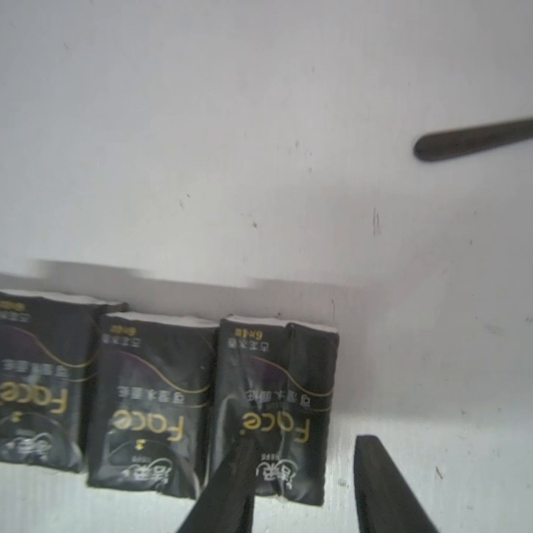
width of the end packet in scene: 41 millimeters
depth reading for the end packet: 106 millimeters
